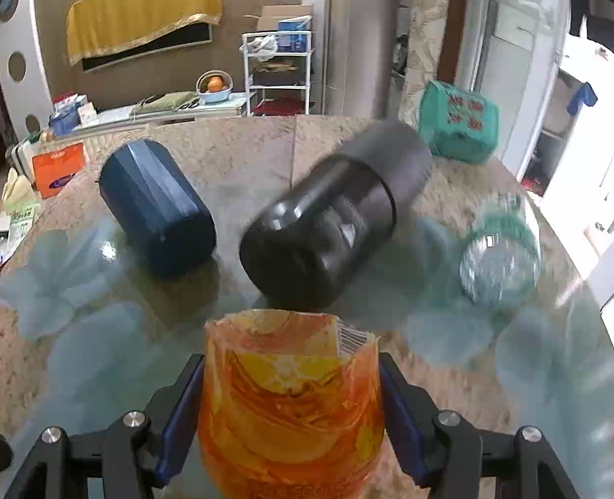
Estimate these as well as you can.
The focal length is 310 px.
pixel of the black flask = x=334, y=225
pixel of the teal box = x=458, y=121
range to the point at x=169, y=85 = 68.3 inches
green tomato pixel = Not in frame
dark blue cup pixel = x=158, y=208
